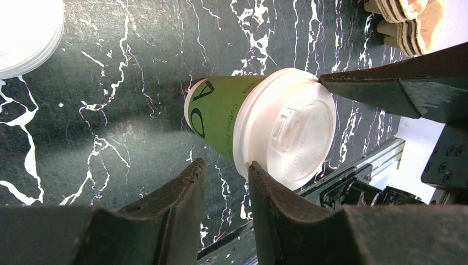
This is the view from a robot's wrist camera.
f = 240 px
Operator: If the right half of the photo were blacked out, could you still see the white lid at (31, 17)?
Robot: yes
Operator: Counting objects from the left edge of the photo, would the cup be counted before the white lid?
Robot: no
